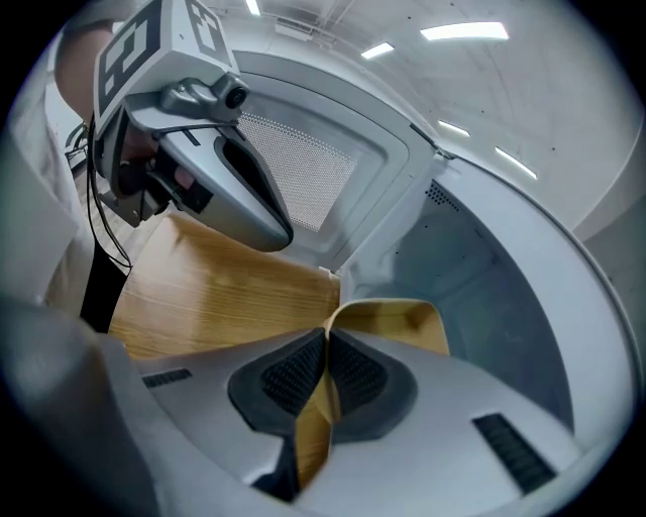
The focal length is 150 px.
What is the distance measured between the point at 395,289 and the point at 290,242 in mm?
234

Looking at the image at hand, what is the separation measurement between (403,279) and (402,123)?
25.1cm

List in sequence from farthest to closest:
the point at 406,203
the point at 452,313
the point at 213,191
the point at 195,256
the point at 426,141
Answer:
the point at 452,313 → the point at 195,256 → the point at 406,203 → the point at 426,141 → the point at 213,191

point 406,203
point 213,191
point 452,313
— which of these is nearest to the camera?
point 213,191

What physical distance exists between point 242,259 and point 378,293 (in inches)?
8.91

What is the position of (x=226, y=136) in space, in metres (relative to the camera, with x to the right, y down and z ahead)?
(-0.072, -0.083, 0.082)

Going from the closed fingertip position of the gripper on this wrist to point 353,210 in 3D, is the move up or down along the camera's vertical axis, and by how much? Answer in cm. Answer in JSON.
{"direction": "up", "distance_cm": 10.6}

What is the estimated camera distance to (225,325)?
16.6 centimetres

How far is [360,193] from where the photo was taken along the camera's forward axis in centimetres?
17.5

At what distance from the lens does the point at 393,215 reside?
18.2cm

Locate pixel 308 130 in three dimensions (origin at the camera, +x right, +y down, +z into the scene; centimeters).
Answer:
(-1.9, -12.4, 13.1)

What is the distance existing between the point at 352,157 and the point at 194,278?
10.13 inches

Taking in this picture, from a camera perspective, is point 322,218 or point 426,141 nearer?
point 426,141

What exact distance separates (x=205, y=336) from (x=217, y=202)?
0.601 ft

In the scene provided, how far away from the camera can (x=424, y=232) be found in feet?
0.69

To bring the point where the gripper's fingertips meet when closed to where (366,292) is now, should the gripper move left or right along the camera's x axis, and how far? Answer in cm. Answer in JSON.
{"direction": "right", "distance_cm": 7.1}

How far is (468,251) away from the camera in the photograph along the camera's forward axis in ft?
0.71

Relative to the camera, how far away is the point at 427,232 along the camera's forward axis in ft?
0.68

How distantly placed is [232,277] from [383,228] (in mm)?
225

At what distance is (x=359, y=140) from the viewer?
13.1 cm

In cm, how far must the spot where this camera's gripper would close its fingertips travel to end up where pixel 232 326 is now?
14.1

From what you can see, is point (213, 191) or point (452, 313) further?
point (452, 313)

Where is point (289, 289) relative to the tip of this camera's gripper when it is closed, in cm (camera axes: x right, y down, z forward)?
(-5.2, 0.6, 12.4)

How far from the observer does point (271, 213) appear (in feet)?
0.32

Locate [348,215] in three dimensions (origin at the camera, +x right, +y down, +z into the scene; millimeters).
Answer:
(29, -48, 198)

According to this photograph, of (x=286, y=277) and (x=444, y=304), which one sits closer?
(x=286, y=277)

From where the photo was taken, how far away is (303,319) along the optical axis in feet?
0.72
